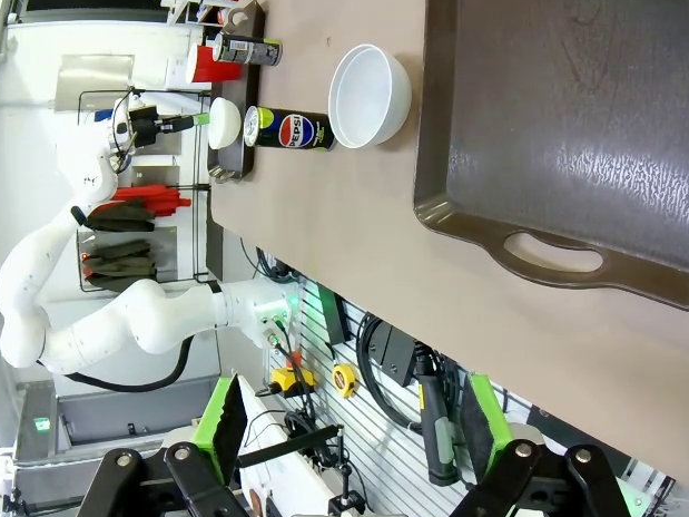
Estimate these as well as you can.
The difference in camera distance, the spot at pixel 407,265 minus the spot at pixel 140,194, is -341 centimetres.
